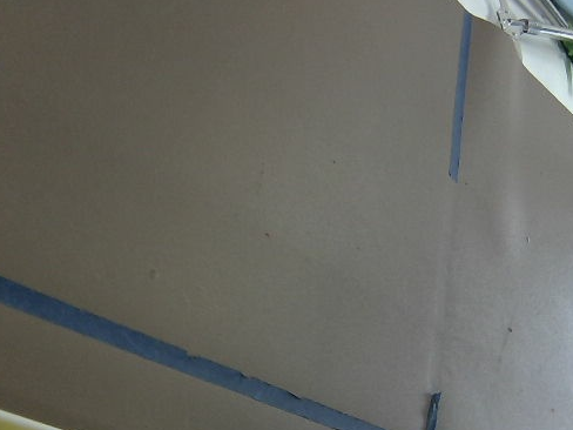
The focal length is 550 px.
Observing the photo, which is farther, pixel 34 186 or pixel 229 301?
pixel 229 301

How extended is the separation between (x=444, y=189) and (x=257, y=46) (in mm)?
175

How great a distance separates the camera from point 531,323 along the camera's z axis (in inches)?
16.80

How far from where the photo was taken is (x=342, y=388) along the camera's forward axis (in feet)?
0.98

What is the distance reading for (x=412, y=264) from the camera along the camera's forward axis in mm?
365

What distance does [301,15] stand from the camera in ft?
1.23

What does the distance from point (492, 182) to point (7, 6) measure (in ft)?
1.20

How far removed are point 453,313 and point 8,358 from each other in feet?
0.91

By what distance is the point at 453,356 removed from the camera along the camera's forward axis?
0.36 m

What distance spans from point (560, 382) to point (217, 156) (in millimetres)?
330

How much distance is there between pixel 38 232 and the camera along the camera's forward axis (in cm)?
23.0

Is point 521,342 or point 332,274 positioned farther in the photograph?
point 521,342

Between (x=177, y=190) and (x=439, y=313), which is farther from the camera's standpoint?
(x=439, y=313)

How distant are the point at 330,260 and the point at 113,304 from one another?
0.436 ft

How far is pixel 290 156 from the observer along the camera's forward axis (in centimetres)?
32.9

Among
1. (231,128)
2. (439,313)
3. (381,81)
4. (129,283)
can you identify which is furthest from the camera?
(381,81)

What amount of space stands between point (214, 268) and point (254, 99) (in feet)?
0.36

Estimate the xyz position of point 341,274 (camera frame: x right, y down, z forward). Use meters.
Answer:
(0.033, 0.035, 0.324)

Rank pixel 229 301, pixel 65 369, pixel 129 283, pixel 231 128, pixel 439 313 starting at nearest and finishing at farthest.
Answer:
pixel 65 369
pixel 129 283
pixel 229 301
pixel 231 128
pixel 439 313

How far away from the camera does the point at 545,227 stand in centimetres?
48.5

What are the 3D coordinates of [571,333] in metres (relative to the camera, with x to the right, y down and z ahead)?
(0.242, 0.100, 0.458)

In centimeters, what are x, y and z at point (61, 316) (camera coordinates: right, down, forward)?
(-9.3, 4.2, 22.5)

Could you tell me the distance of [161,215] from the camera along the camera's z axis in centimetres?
26.6
